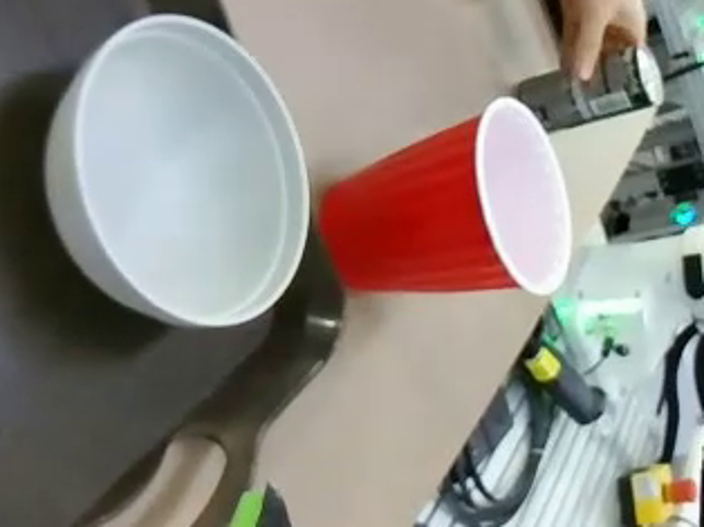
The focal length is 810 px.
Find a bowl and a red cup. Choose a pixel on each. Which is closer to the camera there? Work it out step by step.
Bowl: pixel (180, 171), depth: about 30.7 cm
Red cup: pixel (442, 207), depth: about 36.5 cm
Compare the depths: 30.7 < 36.5
Answer: bowl
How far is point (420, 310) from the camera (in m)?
0.479
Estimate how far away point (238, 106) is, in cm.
31.4
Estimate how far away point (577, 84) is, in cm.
63.2
